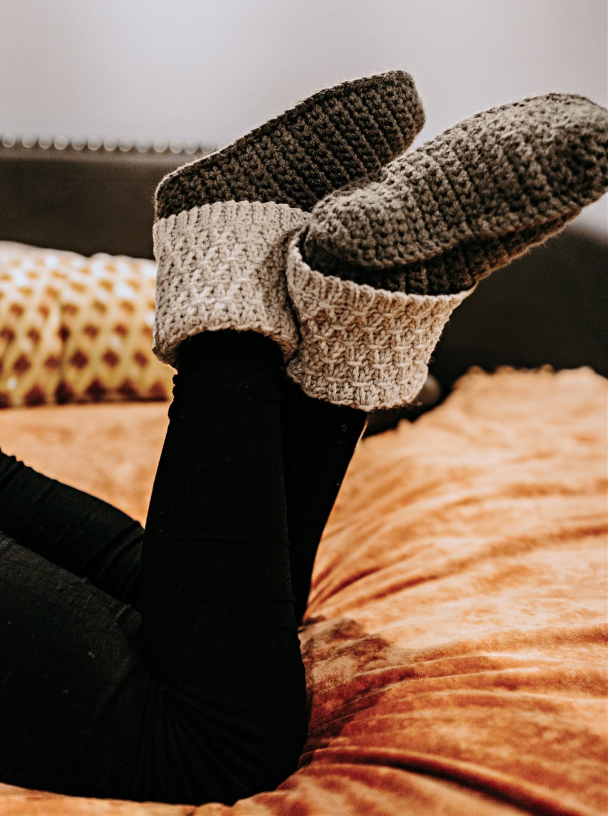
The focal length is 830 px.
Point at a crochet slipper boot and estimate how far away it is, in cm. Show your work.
Pixel: (265, 208)
Opposite edges: (153, 347), (395, 71)
Size in the image = √((395 − 153)² + (347 − 71)²) = 367 px
Actual size ≈ 28.5 cm
Depth = focal length × actual size / size in the image = 830 × 28.5 / 367 = 64.5 cm
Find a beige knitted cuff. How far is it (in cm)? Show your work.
Pixel: (362, 337)
Opposite edges: (296, 314), (427, 362)
Size in the image = √((427 − 296)² + (362 − 314)²) = 140 px
Actual size ≈ 10.4 cm
Depth = focal length × actual size / size in the image = 830 × 10.4 / 140 = 61.7 cm
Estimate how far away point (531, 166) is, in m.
0.559
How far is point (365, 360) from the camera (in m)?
0.629
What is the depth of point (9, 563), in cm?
59.6
